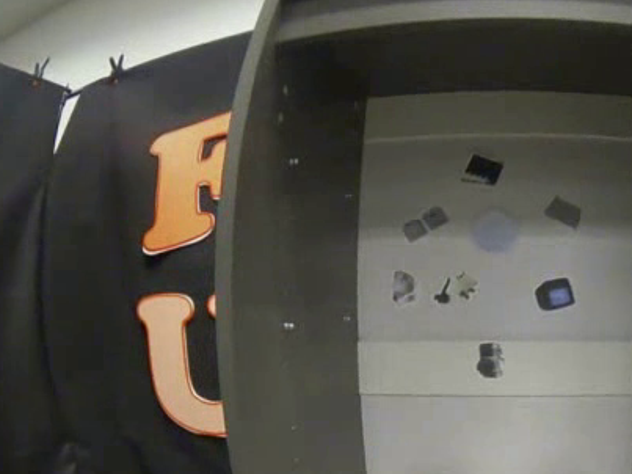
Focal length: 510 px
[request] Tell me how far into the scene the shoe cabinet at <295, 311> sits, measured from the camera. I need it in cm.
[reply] roughly 44.3 centimetres
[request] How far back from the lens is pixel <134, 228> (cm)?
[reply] roughly 99.0 centimetres
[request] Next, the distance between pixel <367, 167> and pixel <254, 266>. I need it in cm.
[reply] roughly 32.8 centimetres
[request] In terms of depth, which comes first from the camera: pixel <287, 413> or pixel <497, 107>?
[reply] pixel <287, 413>
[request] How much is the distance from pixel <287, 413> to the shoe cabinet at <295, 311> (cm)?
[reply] roughly 9.8 centimetres
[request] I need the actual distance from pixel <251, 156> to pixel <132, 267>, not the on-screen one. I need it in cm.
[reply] roughly 68.5 centimetres
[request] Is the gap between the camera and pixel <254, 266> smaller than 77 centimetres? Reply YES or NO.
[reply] YES
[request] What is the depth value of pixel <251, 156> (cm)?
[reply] roughly 37.0 centimetres
